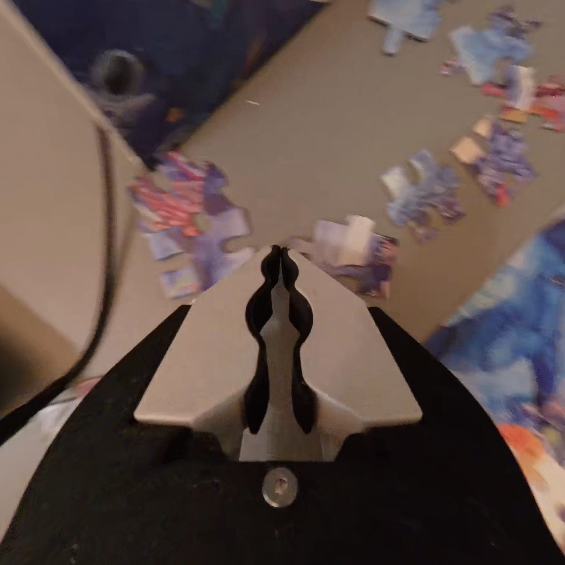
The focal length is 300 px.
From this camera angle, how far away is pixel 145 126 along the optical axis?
0.124 meters

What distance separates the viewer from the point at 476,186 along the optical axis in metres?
0.177

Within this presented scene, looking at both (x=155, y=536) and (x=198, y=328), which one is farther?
(x=198, y=328)

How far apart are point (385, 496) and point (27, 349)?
0.528ft

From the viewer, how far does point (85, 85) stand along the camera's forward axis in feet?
0.308

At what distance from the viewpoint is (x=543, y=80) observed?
184 mm

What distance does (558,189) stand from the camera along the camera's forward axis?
0.607 ft

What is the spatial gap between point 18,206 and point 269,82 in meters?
0.136

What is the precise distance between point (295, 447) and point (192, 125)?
6.73 inches

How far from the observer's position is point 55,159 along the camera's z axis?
142 millimetres

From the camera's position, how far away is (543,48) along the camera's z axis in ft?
0.603

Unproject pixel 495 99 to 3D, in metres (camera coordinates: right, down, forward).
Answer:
(0.127, -0.109, 0.179)

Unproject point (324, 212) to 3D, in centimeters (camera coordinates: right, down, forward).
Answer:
(2.3, -3.8, 16.3)

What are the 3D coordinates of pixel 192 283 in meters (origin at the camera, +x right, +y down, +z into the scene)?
(-0.045, 0.000, 0.151)

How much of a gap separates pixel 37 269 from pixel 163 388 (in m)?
0.114

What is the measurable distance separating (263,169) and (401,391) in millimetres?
128

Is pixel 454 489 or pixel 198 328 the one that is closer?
pixel 454 489

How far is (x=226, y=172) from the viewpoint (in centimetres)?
15.5

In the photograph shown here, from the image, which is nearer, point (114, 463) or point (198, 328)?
point (114, 463)

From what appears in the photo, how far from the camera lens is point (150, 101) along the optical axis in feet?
0.385

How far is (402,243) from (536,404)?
13.0 centimetres
